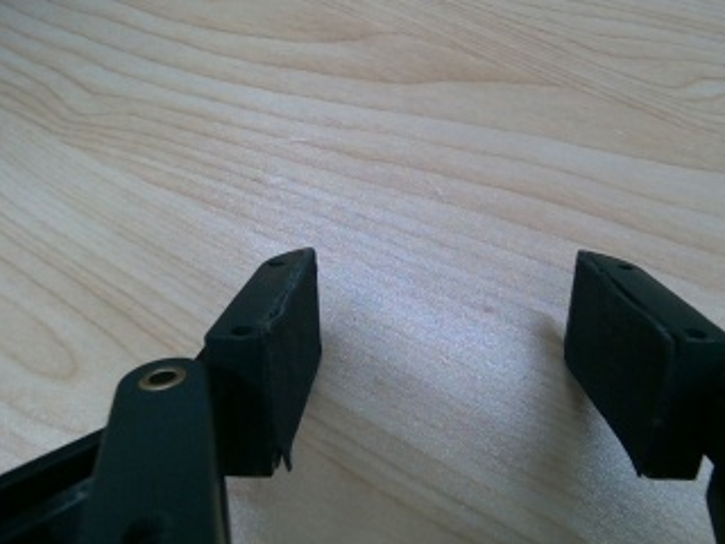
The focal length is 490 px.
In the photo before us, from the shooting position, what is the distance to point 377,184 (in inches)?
5.09

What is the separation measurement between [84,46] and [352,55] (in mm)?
86

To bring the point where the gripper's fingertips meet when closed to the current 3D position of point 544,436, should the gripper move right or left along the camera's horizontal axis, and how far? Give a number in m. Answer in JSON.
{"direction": "right", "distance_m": 0.018}

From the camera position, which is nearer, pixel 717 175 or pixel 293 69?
pixel 717 175

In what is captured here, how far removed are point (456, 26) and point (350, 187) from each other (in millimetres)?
75

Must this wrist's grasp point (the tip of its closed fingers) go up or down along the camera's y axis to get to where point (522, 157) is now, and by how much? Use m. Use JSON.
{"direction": "up", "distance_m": 0.038}

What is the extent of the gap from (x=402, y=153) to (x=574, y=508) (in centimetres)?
9.4

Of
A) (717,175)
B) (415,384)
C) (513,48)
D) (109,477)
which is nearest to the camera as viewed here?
(109,477)

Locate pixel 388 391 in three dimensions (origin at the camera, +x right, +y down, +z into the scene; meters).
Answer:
(0.006, 0.025, 0.102)

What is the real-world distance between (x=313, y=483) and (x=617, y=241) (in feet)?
0.29

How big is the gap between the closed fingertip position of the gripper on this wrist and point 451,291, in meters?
0.003

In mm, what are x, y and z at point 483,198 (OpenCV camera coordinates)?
(31, -19, 125)

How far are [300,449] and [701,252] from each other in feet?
0.34

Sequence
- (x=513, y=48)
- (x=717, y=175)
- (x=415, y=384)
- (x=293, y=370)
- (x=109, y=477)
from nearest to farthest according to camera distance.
(x=109, y=477), (x=293, y=370), (x=415, y=384), (x=717, y=175), (x=513, y=48)

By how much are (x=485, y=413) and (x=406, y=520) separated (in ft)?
0.08

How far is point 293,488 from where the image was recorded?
9.4 cm

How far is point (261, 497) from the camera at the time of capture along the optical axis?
9.4 cm

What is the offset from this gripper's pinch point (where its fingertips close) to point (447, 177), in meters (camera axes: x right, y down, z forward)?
(0.004, -0.031, 0.018)

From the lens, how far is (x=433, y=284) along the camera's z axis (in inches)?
4.47

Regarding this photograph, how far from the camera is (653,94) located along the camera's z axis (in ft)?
0.46

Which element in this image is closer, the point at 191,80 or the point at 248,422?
the point at 248,422

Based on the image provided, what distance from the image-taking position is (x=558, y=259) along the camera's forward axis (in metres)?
0.11

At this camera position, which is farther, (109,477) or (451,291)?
(451,291)

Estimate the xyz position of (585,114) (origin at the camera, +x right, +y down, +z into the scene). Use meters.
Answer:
(0.065, -0.046, 0.137)

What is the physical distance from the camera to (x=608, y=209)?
0.12 m

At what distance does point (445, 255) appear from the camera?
11.7cm

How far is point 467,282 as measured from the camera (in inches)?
4.45
